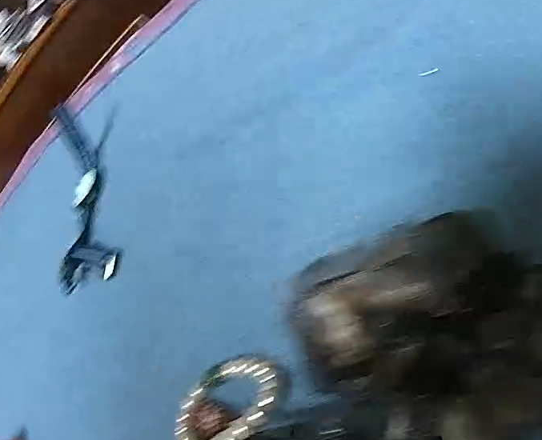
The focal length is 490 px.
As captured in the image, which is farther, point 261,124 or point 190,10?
point 190,10

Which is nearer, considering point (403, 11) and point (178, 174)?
point (403, 11)

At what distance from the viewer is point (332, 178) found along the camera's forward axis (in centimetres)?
27.4

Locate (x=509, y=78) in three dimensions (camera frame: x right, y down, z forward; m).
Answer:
(0.118, -0.079, 0.226)

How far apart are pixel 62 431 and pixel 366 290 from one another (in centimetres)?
33.5

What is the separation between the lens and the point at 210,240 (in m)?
0.322

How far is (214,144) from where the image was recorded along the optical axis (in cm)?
36.5

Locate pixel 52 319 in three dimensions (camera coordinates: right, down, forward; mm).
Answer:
(-217, 87, 442)

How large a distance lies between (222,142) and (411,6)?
16.2 cm

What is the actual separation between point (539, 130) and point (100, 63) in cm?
71.0

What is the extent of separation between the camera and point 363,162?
0.865 feet

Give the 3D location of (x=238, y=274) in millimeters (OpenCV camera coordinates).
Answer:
(-19, 32, 291)

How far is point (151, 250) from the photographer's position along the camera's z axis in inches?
14.32

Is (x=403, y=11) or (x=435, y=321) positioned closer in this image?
(x=435, y=321)

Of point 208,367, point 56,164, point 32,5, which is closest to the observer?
point 208,367

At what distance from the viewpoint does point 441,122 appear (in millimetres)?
241

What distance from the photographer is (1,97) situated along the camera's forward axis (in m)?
0.730

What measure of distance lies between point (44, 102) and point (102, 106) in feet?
0.946

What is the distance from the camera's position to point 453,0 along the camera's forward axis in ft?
0.899

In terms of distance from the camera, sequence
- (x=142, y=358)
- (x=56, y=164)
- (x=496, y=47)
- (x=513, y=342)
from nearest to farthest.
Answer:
(x=513, y=342), (x=496, y=47), (x=142, y=358), (x=56, y=164)

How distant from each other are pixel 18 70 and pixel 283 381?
0.714 m

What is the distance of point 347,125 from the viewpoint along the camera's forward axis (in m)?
0.283

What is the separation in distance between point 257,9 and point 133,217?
212 millimetres
